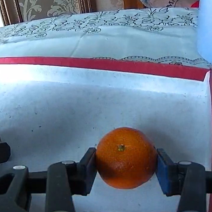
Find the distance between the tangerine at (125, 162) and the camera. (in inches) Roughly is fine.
5 inches
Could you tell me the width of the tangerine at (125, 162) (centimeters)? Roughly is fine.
4 centimeters
